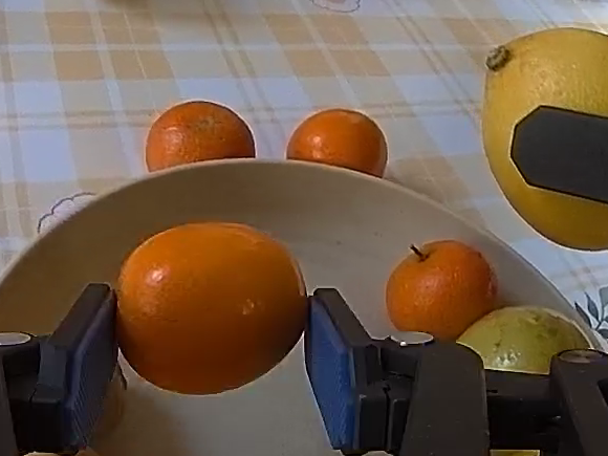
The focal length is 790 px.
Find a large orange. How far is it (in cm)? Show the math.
Location: (212, 308)
Edges: (117, 318), (305, 296)
Span in pixels = sqrt((305 - 117)^2 + (318 - 296)^2) = 189 px
Actual span: about 3.3 cm
Depth = focal length * actual span / span in pixels = 790 * 3.3 / 189 = 13.8 cm
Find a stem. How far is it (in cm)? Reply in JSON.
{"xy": [418, 252], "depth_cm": 23.3}
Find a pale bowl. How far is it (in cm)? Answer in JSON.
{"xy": [327, 212], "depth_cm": 25.9}
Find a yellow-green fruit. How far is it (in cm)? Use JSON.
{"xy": [523, 340], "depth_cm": 19.9}
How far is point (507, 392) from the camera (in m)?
0.094
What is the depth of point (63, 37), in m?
0.335
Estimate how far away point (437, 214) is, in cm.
25.6
